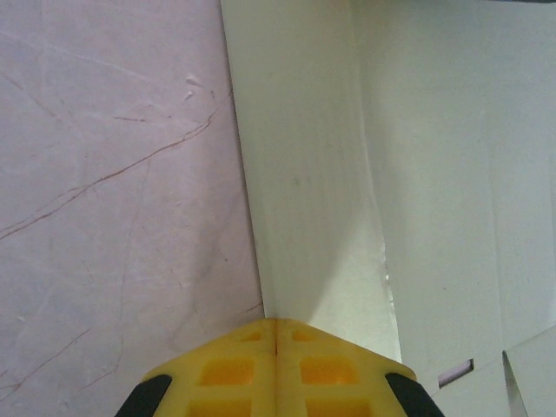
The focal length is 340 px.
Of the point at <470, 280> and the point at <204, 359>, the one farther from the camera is the point at <470, 280>.
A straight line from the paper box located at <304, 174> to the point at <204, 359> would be 5.6 centimeters long.
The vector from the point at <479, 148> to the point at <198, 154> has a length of 11.1 centimeters.
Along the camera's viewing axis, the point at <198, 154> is 8.5 centimeters out.
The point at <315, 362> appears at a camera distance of 7.1 centimeters.
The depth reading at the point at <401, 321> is 11.8 centimeters.
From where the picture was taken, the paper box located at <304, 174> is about 10.0 centimeters away.
